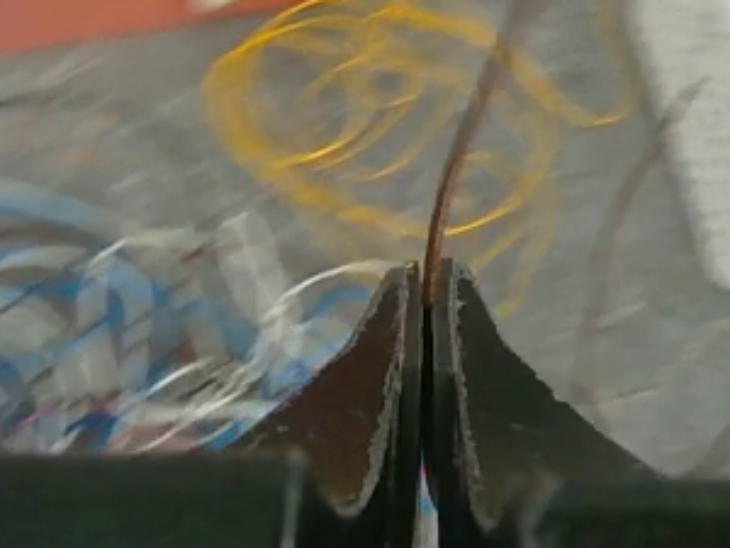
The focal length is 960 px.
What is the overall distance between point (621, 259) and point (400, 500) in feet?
1.490

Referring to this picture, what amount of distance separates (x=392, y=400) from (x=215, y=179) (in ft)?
1.040

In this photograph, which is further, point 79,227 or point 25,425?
point 79,227

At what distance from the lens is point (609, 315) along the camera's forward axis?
1.575ft

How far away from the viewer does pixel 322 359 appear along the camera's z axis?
0.393 meters

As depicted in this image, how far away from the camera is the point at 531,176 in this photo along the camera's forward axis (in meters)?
0.487

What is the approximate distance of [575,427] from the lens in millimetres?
85

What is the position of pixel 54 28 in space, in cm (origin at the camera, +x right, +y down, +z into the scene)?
(-12.1, -9.7, 37.4)

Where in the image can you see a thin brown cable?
[465, 132]

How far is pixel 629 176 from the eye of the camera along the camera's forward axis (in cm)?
52.3

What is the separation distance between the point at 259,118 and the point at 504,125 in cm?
13.9

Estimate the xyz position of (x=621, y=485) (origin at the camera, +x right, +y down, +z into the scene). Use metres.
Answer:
(0.009, 0.007, 0.034)

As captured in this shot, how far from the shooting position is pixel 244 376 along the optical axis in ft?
1.223

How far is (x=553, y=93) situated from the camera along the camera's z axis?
1.693ft

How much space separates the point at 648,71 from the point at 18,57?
36.2cm

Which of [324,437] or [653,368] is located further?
[653,368]

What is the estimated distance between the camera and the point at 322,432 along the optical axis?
8.6 cm

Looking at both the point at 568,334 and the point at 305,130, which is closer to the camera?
the point at 305,130
